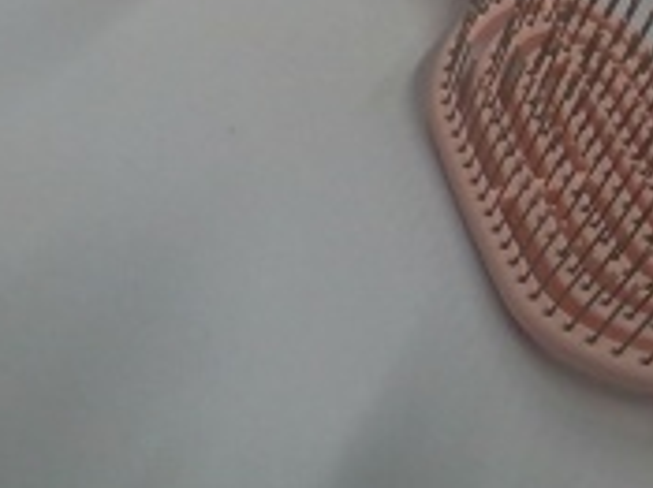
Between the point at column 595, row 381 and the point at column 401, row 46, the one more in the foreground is the point at column 595, row 381.
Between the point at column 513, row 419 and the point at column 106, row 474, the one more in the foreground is the point at column 106, row 474.
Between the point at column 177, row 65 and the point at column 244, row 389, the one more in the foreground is the point at column 244, row 389.
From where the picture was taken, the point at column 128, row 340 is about 160 millimeters away.
